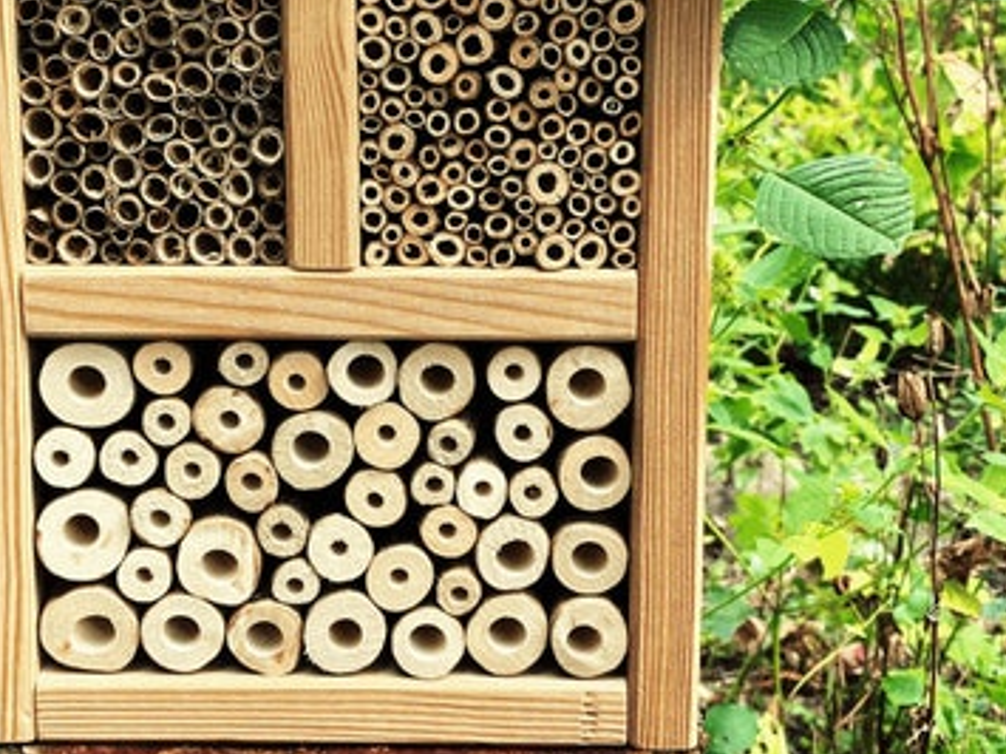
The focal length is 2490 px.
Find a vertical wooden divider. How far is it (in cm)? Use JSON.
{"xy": [675, 321], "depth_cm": 84.0}
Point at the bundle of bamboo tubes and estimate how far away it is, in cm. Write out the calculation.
Location: (335, 505)
Opposite edges: (41, 505), (624, 511)
Size in pixels = √((624 - 41)² + (511 - 505)²) = 583 px
Physical size ≈ 20.3 cm
Depth = focal length · physical size / size in pixels = 2490 · 20.3 / 583 = 86.7 cm
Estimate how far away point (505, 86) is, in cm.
83.4
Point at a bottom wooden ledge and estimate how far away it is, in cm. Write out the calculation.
Location: (324, 710)
Opposite edges: (35, 704), (624, 710)
Size in pixels = √((624 - 35)² + (710 - 704)²) = 589 px
Physical size ≈ 20.4 cm
Depth = focal length · physical size / size in pixels = 2490 · 20.4 / 589 = 86.2 cm
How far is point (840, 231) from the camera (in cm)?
84.3
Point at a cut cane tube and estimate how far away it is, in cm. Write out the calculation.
Location: (92, 630)
Opposite edges: (41, 619), (140, 639)
Size in pixels = √((140 - 41)² + (639 - 619)²) = 101 px
Physical size ≈ 3.5 cm
Depth = focal length · physical size / size in pixels = 2490 · 3.5 / 101 = 86.3 cm
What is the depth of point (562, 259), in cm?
84.5
